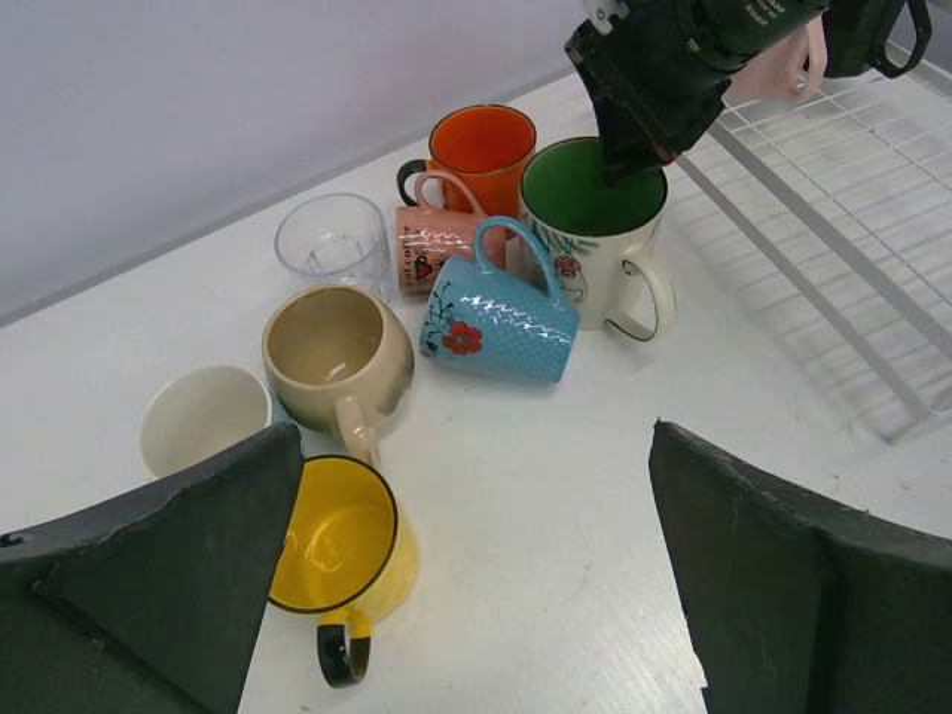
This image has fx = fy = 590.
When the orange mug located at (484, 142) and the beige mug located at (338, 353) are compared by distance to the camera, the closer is the beige mug.
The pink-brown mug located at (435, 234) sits 45.7 centimetres from the camera.
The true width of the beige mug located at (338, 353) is 10.1 centimetres.
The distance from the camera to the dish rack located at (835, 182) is 53.7 centimetres.
